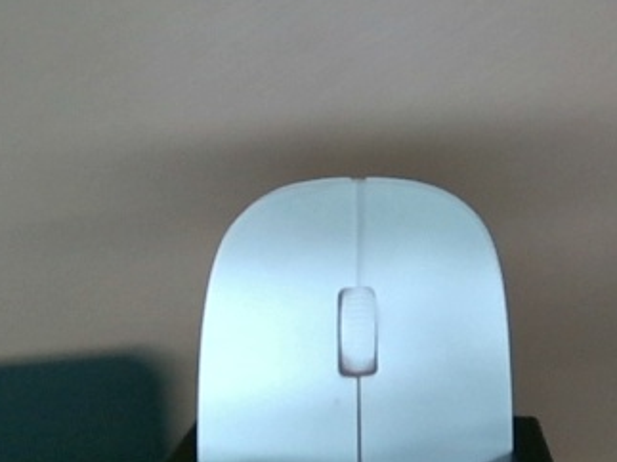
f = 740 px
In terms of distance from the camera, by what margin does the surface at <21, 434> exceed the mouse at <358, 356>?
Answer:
Approx. 4.3 inches.
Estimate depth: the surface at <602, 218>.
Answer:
Approx. 8.8 inches.
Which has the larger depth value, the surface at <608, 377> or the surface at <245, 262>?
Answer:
The surface at <608, 377>.
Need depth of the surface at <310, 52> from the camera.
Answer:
Approx. 8.6 inches.
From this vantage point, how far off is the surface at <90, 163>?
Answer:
Approx. 9.1 inches.
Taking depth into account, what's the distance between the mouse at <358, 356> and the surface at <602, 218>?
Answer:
Approx. 4.7 inches.
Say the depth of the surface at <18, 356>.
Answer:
Approx. 9.7 inches.
